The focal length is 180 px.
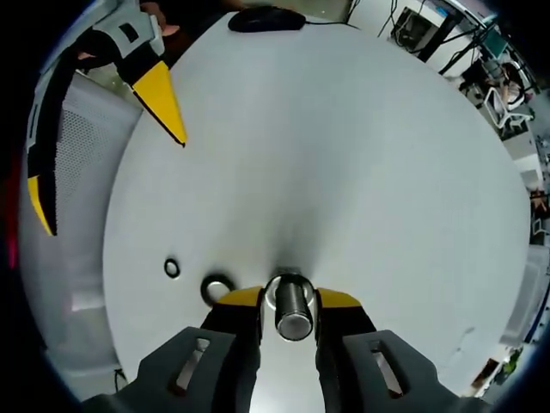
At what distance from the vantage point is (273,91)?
15.1cm

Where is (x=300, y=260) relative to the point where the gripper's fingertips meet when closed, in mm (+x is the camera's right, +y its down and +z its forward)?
(10, -22, 14)

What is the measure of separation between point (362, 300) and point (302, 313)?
0.092 m

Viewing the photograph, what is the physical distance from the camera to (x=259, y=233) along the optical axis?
14.1 cm

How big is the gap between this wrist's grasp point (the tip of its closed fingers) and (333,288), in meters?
0.041

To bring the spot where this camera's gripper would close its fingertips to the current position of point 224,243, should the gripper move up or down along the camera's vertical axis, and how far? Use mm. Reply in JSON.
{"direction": "up", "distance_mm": 35}

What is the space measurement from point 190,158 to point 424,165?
23.4 centimetres

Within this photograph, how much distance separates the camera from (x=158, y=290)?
136 millimetres

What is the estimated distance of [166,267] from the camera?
138 mm

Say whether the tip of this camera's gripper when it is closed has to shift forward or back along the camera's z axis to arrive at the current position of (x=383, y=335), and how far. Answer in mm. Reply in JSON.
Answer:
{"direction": "back", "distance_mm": 74}

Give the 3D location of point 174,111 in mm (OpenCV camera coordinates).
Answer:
(-54, -49, 70)

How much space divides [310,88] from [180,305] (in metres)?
0.247

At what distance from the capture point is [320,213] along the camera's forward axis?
0.468 feet

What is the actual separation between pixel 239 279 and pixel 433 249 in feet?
0.642

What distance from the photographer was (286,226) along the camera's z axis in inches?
5.57

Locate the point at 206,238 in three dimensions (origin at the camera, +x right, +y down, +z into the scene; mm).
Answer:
(-62, 24, 140)

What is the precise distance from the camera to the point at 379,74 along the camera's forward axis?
0.513 ft

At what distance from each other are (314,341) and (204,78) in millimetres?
294

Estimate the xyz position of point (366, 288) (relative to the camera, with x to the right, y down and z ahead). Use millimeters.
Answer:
(74, 69, 138)

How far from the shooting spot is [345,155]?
0.147 m

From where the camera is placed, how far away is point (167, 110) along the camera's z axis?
0.067m

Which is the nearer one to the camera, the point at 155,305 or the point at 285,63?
the point at 155,305

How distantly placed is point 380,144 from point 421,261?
0.405 ft
